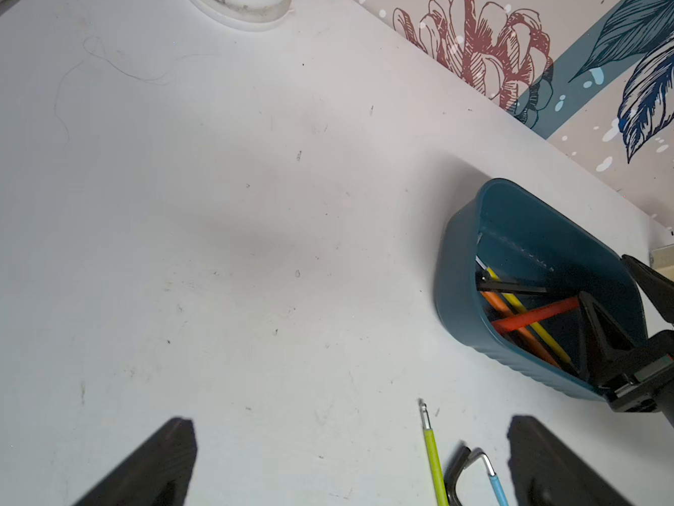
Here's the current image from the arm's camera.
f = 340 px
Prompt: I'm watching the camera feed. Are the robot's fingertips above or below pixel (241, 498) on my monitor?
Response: Above

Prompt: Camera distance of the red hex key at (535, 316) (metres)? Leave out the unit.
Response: 0.358

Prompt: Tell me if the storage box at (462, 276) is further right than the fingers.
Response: Yes

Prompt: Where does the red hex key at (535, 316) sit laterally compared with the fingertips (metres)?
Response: right 0.192

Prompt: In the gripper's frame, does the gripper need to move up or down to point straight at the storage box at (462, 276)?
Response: down

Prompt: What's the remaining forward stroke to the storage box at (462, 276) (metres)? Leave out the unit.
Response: 0.190

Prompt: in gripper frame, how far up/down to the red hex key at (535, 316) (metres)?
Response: down 0.144

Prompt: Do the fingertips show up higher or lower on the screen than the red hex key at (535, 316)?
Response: Lower

